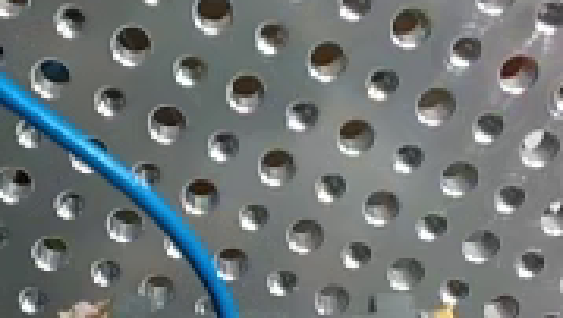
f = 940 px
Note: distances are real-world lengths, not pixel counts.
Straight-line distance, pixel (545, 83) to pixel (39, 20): 11.7 cm.
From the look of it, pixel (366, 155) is 22.9 cm from the camera.
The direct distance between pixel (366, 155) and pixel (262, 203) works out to 2.8 cm.
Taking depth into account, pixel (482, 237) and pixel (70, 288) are 10.6 cm apart.
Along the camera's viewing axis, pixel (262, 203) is 23.1 cm out.
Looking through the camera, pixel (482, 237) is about 24.4 cm away.
